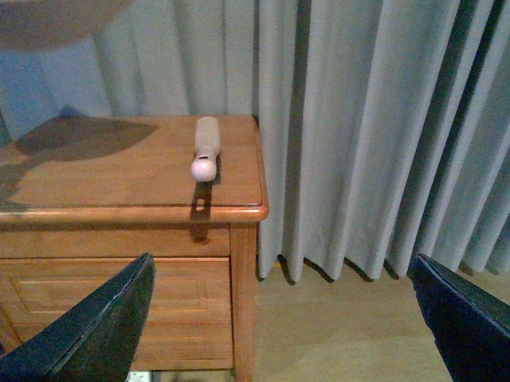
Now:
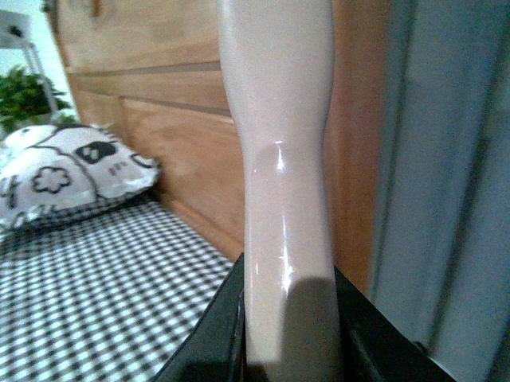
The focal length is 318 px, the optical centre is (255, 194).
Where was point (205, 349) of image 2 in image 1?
on the gripper
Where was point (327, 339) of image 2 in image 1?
on the gripper
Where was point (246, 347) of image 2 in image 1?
moved
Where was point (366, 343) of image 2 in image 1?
on the gripper
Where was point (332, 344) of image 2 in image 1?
on the gripper
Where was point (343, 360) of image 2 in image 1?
on the gripper
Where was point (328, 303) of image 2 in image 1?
on the gripper
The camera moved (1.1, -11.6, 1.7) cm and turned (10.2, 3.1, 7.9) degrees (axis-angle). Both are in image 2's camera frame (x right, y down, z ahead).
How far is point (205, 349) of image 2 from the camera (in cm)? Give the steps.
Same point in image 1: it moves with the camera, so can't triangulate
Depth by eye ~ 6.2 cm
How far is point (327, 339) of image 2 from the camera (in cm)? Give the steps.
Same point in image 1: it moves with the camera, so can't triangulate
Depth by eye ~ 7.0 cm
